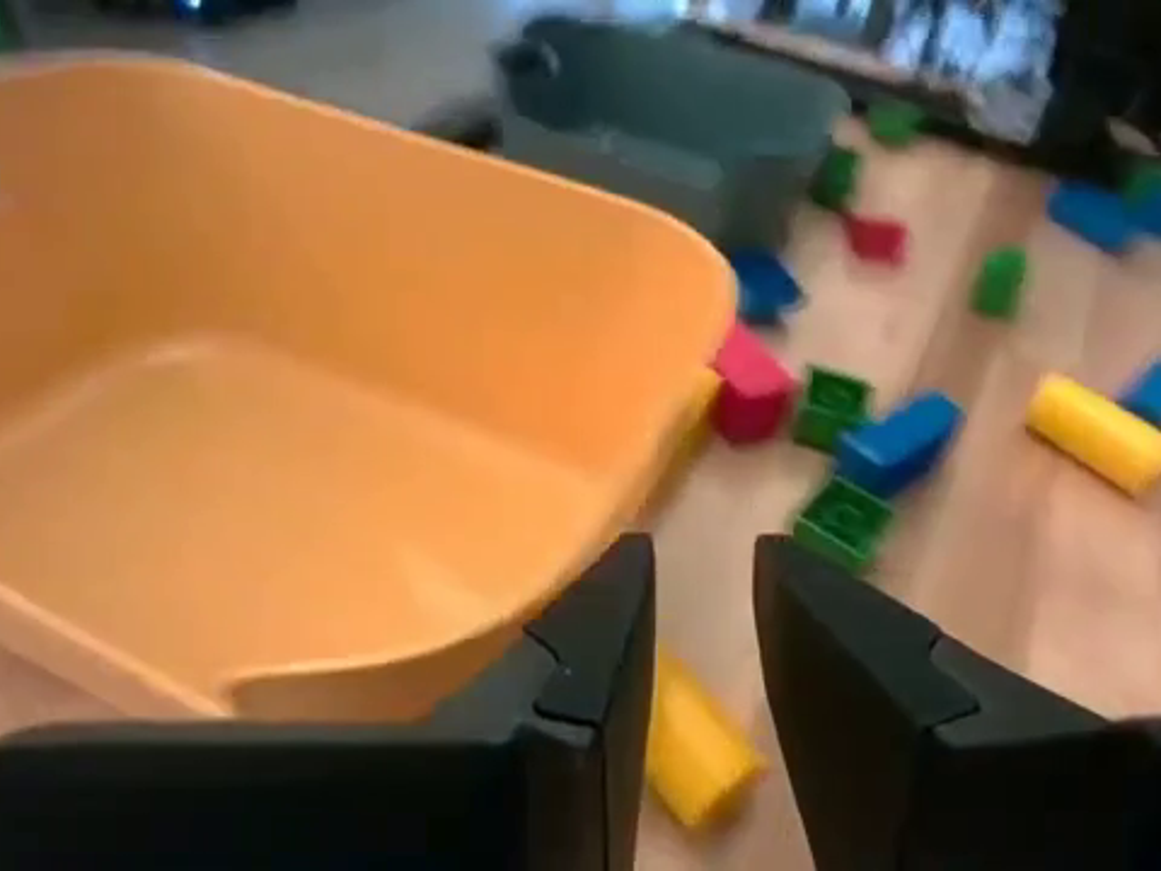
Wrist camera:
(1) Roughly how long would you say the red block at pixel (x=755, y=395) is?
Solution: 5.0 centimetres
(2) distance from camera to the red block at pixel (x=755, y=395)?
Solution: 34.5 centimetres
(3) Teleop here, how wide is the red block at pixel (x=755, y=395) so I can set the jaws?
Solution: 3.2 centimetres
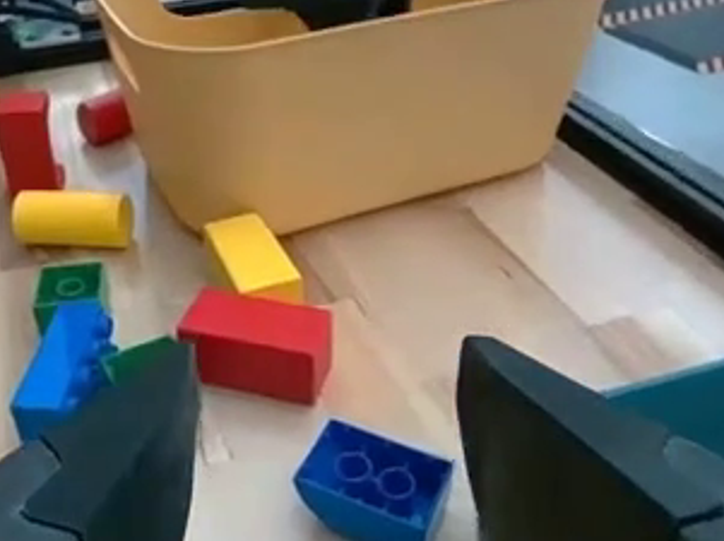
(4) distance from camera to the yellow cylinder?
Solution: 42.1 centimetres
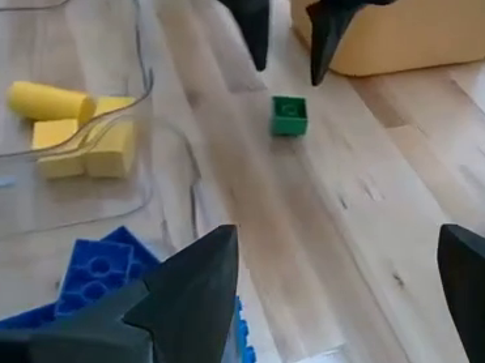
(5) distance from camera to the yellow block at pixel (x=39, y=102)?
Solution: 33.8 centimetres
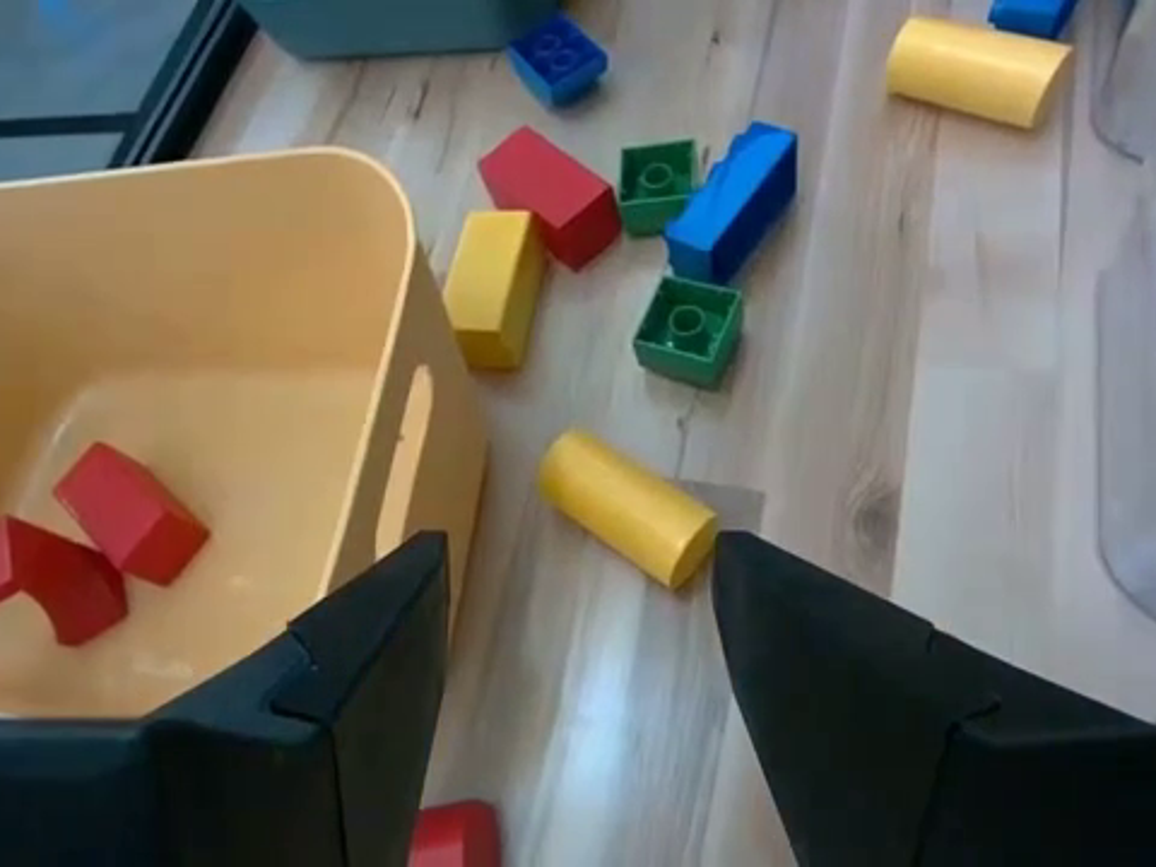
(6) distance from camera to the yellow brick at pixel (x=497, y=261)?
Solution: 32.6 centimetres
